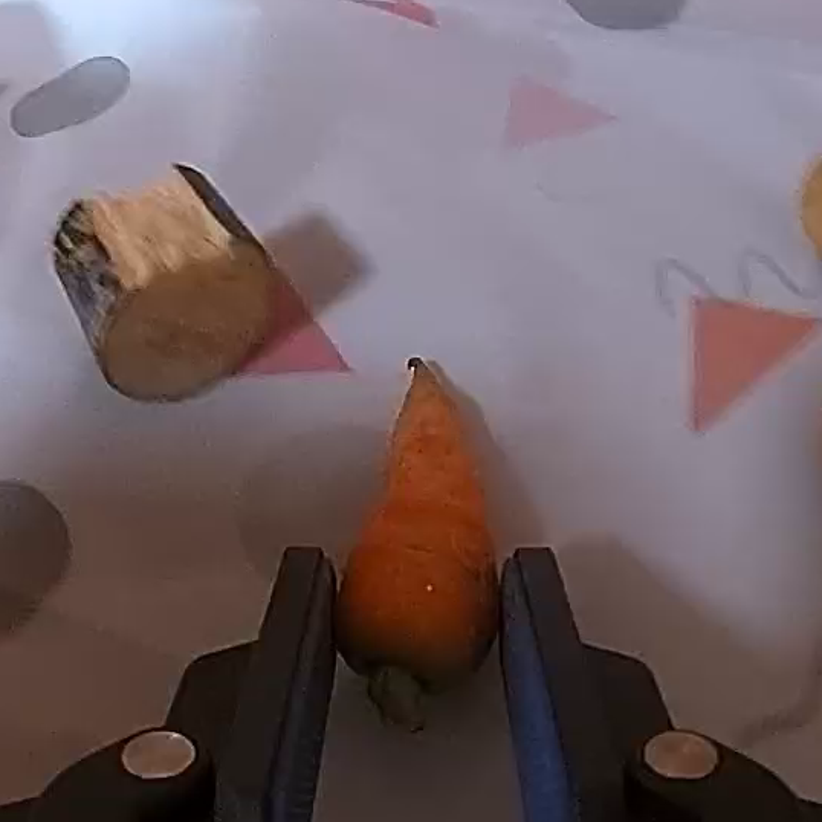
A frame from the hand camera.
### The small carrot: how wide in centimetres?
1.8

